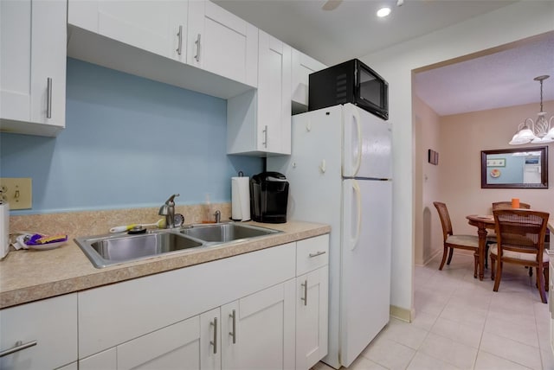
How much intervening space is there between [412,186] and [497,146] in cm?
322

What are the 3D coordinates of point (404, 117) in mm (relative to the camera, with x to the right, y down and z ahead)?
(1113, -592, 2246)

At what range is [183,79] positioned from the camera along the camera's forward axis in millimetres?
1531

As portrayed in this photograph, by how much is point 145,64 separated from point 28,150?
0.67 meters

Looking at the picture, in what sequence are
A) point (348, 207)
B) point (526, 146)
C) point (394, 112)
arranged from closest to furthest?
point (348, 207), point (394, 112), point (526, 146)

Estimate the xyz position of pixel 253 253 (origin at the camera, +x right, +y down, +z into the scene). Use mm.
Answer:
(-110, 319, 1193)

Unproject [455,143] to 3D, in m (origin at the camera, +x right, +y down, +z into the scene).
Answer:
(3.19, -0.75, 4.59)

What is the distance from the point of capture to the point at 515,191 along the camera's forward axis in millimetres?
4070

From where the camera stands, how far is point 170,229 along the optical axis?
4.80ft

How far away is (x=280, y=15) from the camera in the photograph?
72.9 inches

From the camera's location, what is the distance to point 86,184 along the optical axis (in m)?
1.32

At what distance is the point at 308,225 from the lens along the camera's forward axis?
1.67 m

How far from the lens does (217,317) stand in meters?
1.05

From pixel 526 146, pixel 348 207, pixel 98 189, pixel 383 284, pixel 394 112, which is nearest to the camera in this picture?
pixel 98 189

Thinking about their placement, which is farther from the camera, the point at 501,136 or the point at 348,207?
the point at 501,136

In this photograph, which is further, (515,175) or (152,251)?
(515,175)

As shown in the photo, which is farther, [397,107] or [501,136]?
[501,136]

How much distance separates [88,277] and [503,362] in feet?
7.86

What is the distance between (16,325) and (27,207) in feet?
2.43

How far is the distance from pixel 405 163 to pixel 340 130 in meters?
0.96

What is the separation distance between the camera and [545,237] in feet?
9.98

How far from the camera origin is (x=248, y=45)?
159 centimetres

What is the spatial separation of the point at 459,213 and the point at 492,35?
356 cm
